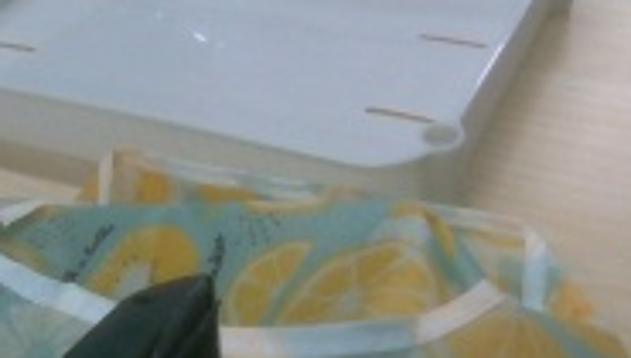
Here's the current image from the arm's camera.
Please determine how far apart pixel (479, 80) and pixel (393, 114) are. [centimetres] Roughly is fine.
Around 6 centimetres.
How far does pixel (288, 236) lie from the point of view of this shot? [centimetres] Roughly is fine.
Close to 22 centimetres.
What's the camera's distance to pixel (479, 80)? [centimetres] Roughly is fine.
28 centimetres, roughly.
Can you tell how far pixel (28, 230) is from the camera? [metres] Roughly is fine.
Looks like 0.26 metres.
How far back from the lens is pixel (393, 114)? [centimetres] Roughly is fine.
Close to 34 centimetres.
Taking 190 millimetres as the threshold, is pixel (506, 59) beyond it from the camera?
yes
